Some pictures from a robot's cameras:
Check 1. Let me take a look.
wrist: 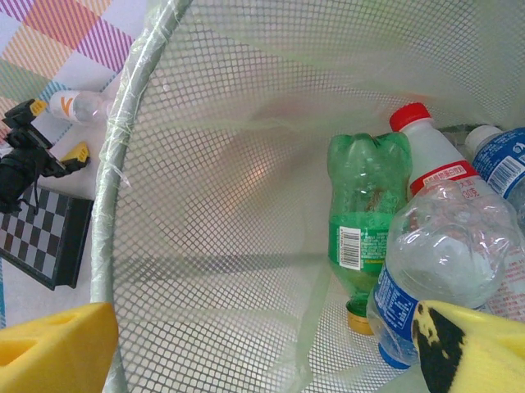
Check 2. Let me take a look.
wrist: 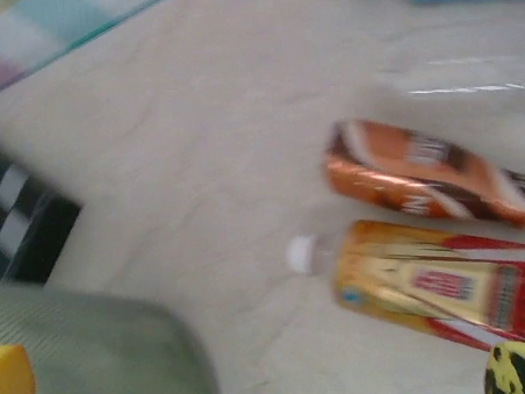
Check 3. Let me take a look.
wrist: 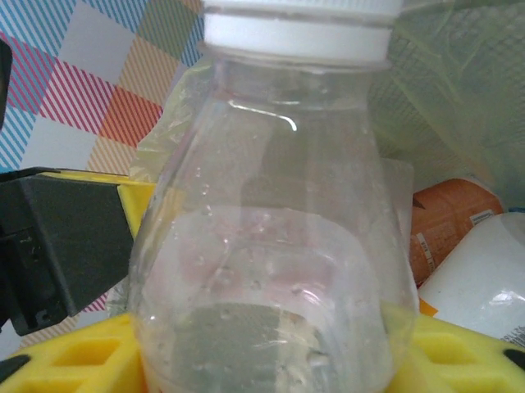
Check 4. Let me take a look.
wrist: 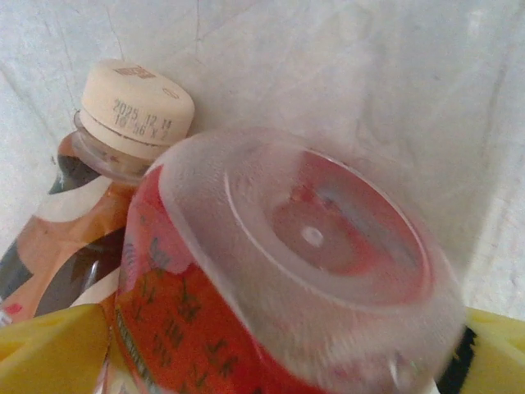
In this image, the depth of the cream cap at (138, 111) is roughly 90 millimetres.
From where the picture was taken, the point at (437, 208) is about 96 millimetres away.
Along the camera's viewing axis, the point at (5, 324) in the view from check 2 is 248 millimetres out.
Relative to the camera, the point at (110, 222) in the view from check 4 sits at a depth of 103 millimetres.
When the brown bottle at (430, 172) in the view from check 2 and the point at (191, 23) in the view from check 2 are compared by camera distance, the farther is the point at (191, 23) in the view from check 2.
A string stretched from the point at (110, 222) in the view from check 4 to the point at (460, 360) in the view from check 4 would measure 104 millimetres.
